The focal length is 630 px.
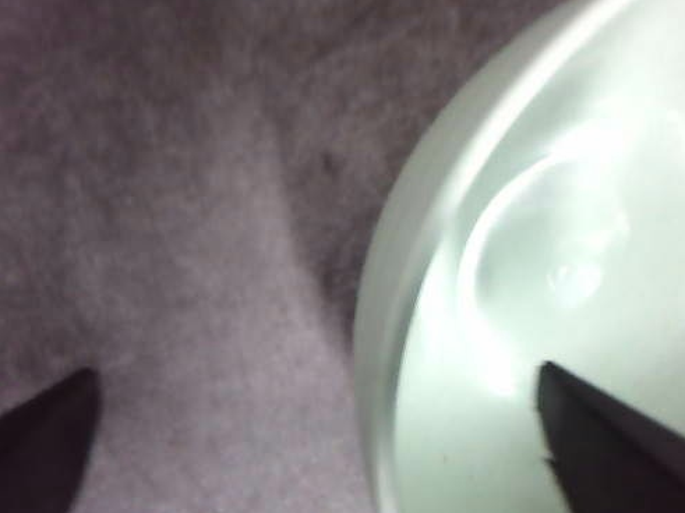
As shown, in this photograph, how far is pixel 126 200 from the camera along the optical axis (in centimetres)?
12.0

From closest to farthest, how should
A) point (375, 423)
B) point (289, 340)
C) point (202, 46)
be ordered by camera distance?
point (375, 423) → point (202, 46) → point (289, 340)

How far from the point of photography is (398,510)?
0.090 metres

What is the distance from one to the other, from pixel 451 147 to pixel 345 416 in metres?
0.086

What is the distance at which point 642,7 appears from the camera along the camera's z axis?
0.110 metres

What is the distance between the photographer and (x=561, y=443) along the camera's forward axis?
0.113 meters

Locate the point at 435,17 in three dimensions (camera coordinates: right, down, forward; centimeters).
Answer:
(1.9, -4.9, 12.8)

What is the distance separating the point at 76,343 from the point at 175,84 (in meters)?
0.055

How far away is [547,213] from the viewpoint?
0.139m

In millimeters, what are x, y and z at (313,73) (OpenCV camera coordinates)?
(-6, -36, 124)

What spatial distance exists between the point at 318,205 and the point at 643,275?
0.078m

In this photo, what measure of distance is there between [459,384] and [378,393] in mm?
64

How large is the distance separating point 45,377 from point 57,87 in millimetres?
56

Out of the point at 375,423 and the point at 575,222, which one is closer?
the point at 375,423

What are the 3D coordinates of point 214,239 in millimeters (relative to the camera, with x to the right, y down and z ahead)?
(-26, -4, 127)

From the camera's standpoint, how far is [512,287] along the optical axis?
0.142m

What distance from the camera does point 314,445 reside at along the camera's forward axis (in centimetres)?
14.6

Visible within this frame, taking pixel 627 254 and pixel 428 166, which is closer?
pixel 428 166

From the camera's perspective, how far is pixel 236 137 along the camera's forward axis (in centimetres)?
12.3

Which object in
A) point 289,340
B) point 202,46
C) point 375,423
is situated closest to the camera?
point 375,423

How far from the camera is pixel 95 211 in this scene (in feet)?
0.391

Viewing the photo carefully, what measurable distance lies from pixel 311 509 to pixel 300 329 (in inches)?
1.76
